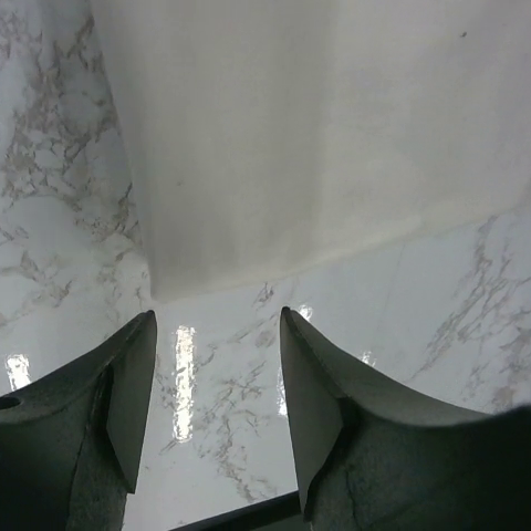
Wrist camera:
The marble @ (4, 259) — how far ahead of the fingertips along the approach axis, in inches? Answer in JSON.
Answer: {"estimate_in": 1.2}
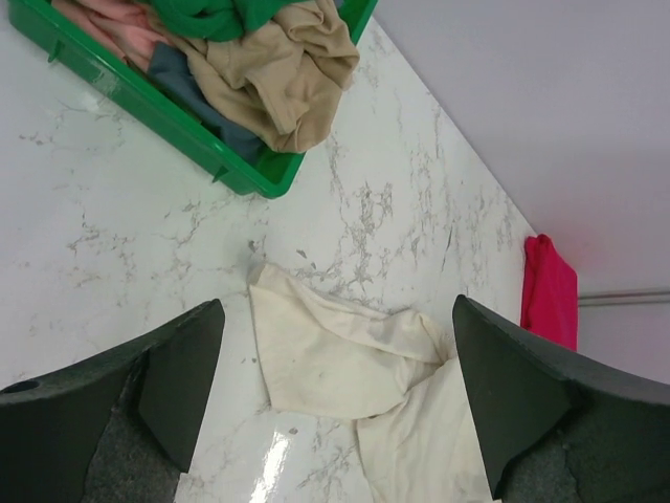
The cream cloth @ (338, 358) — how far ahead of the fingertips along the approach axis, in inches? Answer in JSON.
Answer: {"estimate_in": 4.7}
